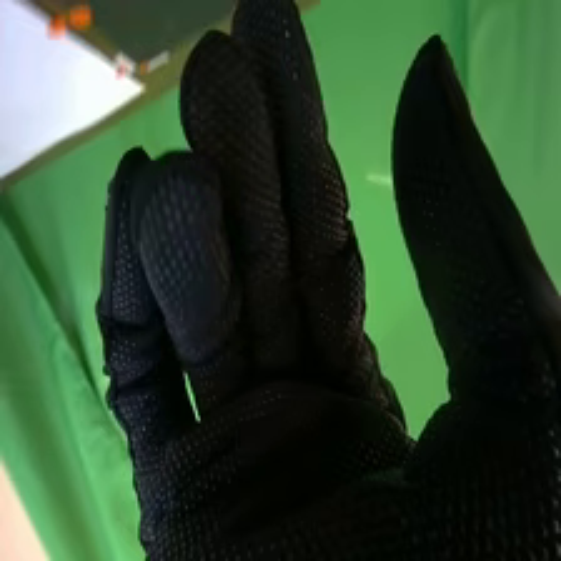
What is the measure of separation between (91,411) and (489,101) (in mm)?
1390

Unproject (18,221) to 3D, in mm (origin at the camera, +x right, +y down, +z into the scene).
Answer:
(-730, -88, 775)

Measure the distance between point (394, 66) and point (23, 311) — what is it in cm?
118.4

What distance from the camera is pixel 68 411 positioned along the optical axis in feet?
2.913

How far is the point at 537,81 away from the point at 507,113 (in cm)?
10.5

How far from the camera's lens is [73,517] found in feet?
3.047

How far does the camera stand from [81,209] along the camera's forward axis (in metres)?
0.798

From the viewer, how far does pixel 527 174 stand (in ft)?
3.199

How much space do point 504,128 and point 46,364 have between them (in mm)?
1523

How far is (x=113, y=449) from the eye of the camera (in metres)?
0.917

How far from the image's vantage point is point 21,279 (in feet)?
2.641

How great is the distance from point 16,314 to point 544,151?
1.720 m

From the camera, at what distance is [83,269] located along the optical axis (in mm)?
822

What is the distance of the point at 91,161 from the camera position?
2.579ft

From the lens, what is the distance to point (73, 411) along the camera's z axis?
0.889 meters

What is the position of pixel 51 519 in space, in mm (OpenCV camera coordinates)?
(-751, 440, 910)

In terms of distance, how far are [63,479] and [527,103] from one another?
1.658 m

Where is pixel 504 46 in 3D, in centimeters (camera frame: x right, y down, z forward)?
(68.5, -40.4, 86.8)
